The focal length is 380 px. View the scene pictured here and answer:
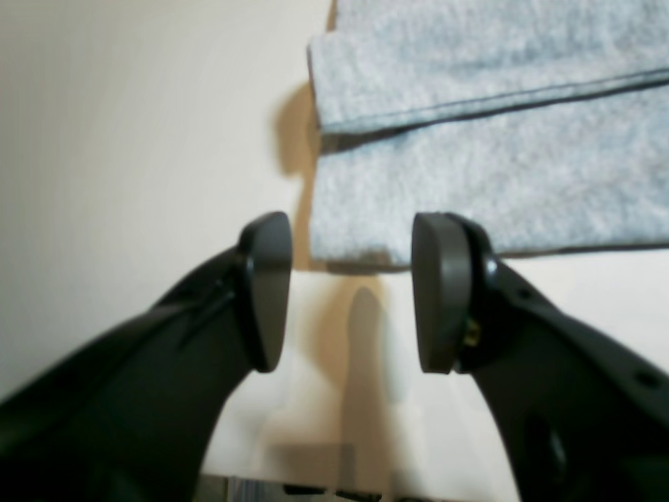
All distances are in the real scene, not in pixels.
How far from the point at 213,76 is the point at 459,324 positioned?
19.3 centimetres

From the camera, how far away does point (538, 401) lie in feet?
0.225

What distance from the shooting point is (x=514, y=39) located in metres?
0.134

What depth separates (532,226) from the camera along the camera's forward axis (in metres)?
0.130

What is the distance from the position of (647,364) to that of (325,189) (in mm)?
123

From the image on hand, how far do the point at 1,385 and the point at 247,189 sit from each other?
0.596 feet

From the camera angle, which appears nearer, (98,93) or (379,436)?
(379,436)

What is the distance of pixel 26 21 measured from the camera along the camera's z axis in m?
0.287

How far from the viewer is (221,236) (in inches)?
7.43

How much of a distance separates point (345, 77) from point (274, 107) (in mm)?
60

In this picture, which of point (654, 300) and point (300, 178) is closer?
point (654, 300)

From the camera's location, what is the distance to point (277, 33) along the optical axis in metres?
0.200

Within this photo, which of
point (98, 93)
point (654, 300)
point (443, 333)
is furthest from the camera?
point (98, 93)

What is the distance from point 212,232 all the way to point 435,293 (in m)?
0.135

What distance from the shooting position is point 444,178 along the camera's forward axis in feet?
0.482

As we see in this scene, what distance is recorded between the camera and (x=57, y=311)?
0.219m

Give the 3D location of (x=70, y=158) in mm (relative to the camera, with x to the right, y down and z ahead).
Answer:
(-159, -56, 239)

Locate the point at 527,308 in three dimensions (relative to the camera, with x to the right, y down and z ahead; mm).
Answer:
(38, 11, 71)

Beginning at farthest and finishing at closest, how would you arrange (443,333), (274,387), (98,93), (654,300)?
(98,93)
(274,387)
(654,300)
(443,333)

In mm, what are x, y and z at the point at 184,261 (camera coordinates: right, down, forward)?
(-75, 5, 195)

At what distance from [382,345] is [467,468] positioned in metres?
0.052

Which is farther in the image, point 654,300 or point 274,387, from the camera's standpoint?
point 274,387

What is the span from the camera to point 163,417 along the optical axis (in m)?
0.069
